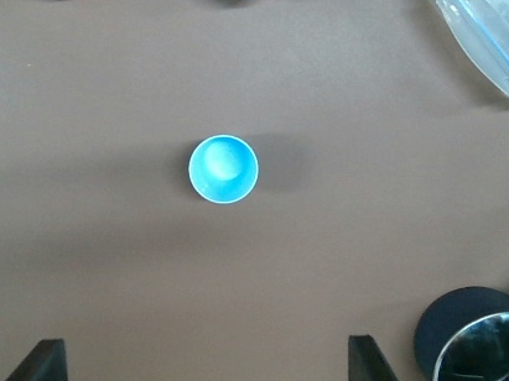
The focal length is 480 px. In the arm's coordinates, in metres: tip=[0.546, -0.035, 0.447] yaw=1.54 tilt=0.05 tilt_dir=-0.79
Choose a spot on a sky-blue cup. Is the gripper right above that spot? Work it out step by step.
Sky-blue cup: at (222, 166)
Going straight down, the gripper lands at: (241, 162)
Error right in the picture ≈ -0.024 m
Error up in the picture ≈ -0.006 m
Picture right, in the arm's axes = (cos(yaw), sin(yaw)) = (cos(1.54), sin(1.54)) = (0.031, 1.000)
Picture up, in the arm's axes = (-sin(yaw), cos(yaw)) = (-1.000, 0.031)
Move = error right × picture right + error up × picture up = -0.024 × (0.031, 1.000) + (-0.006) × (-1.000, 0.031) = (0.005, -0.024) m
New position = tip + move = (0.546, -0.035) + (0.005, -0.024) = (0.551, -0.059) m
Distance to move = √(0.005² + (-0.024)²) = 0.025 m
Lined up (within 0.02 m)? 0.025 ≥ 0.02, so no
